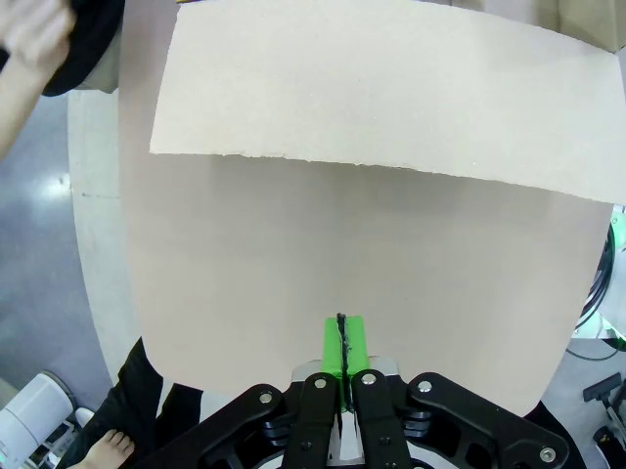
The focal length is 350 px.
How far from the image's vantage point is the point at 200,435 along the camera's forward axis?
3.29 inches

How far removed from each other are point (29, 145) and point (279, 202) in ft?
5.99

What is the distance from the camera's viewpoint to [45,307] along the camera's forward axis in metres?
1.74

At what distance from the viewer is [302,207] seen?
14.66 inches

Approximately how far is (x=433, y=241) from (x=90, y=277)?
1763 mm

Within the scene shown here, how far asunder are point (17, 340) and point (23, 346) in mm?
90

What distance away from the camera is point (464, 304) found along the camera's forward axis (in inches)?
14.86

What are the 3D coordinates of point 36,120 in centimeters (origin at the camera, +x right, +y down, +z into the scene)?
(-139.9, -60.1, 134.7)

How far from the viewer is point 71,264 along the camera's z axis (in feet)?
5.17

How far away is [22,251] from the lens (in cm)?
163.4

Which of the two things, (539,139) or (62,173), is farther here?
(62,173)

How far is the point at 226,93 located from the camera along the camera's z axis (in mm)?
217

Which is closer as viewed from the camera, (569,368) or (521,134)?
(521,134)

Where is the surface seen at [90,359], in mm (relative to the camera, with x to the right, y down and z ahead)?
(-1356, 744, 1798)

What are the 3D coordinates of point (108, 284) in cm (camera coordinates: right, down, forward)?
(-101.4, 23.3, 156.4)

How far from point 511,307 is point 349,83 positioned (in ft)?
1.06

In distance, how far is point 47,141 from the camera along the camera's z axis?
1.37m

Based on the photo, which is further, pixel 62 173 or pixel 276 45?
pixel 62 173

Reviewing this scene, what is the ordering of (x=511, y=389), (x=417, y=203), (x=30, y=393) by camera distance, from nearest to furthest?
1. (x=417, y=203)
2. (x=511, y=389)
3. (x=30, y=393)

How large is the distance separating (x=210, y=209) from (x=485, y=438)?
363 millimetres

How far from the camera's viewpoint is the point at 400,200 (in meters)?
0.35

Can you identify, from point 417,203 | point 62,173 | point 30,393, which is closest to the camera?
point 417,203

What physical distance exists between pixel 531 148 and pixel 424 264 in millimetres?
199
